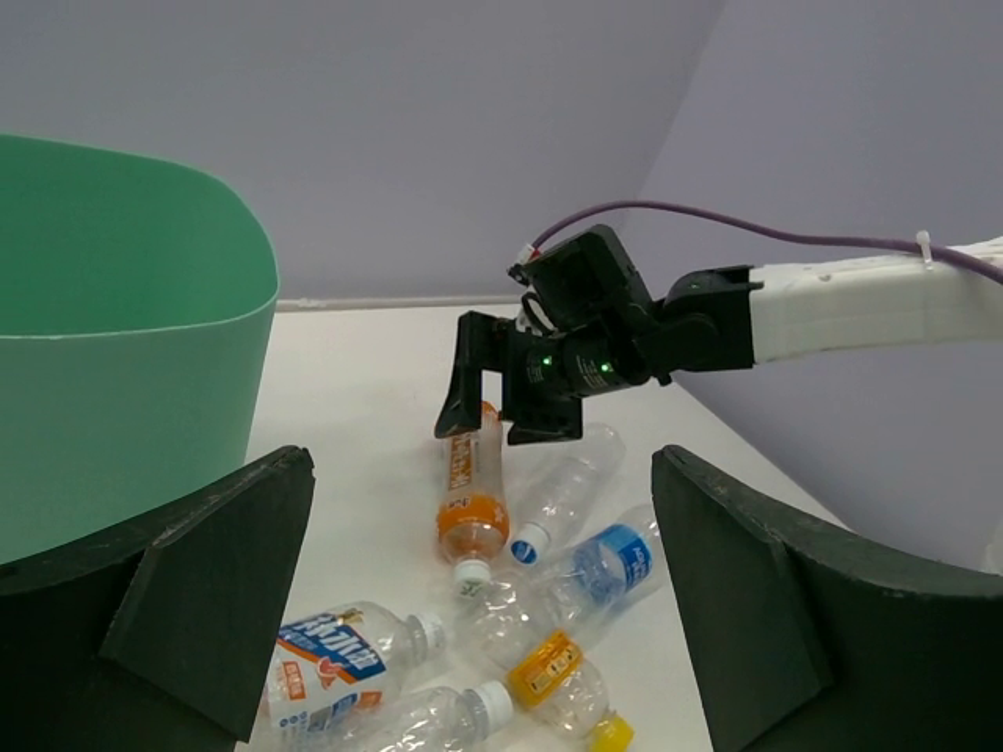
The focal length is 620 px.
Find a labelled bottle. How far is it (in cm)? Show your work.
Position in the image: (444, 719)
Edges: (336, 730), (513, 713)
Size in the image = √((513 − 336)² + (730 − 713)²) = 178 px
True size ≈ 11.3 cm
Distance = focal length × true size / size in the image = 620 × 11.3 / 178 = 39.4 cm
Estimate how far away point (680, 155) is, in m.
0.999
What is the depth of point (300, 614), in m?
0.451
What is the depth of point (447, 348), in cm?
82.3
